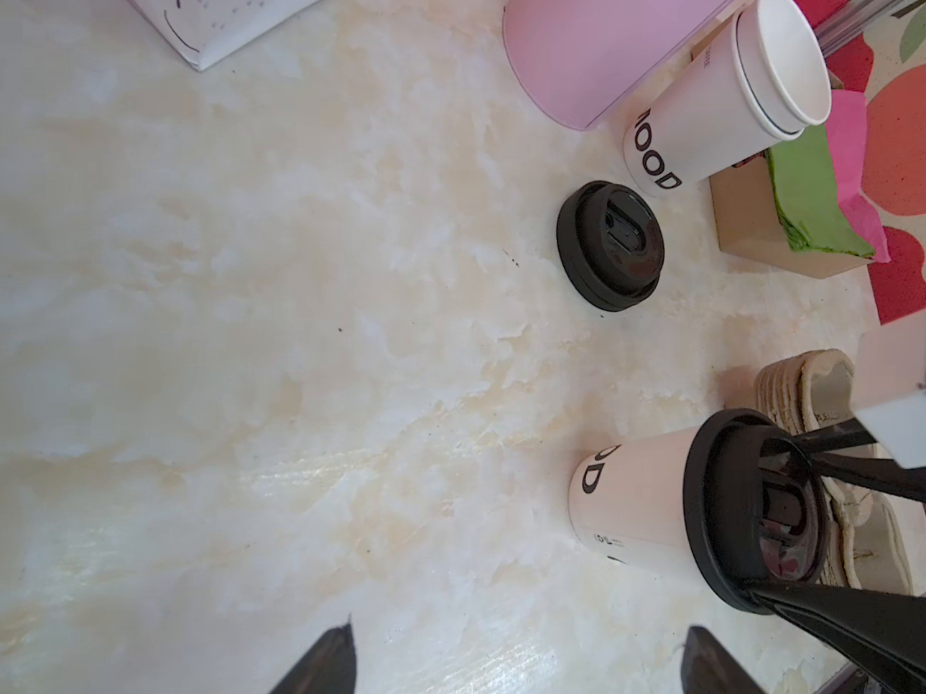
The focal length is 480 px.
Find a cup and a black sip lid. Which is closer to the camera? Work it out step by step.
Cup: at (751, 90), depth ≈ 30.6 cm
Black sip lid: at (607, 223), depth ≈ 34.2 cm
Comparison: 30.6 < 34.2
Closer to the camera: cup
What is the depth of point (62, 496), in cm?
17.9
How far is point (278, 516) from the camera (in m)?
0.216
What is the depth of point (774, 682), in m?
0.388
